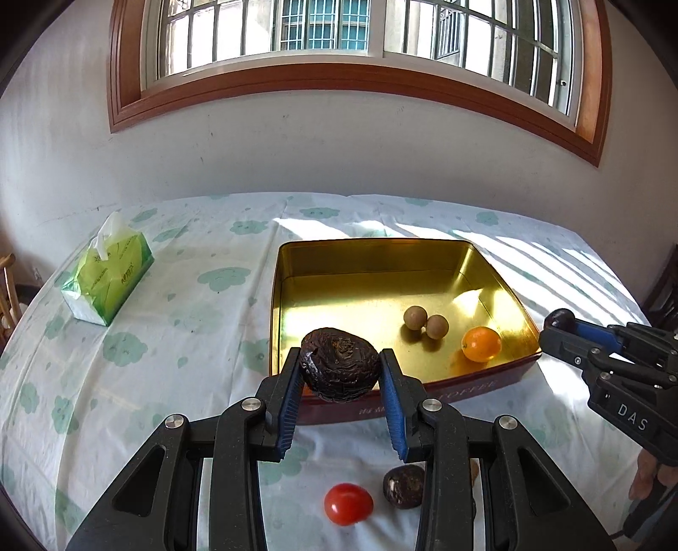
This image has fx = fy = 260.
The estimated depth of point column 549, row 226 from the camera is 49.9 centimetres.
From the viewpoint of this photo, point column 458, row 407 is 19.0 centimetres away.
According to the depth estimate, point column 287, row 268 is 28.8 centimetres from the camera.
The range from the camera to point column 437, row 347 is 23.9 centimetres.
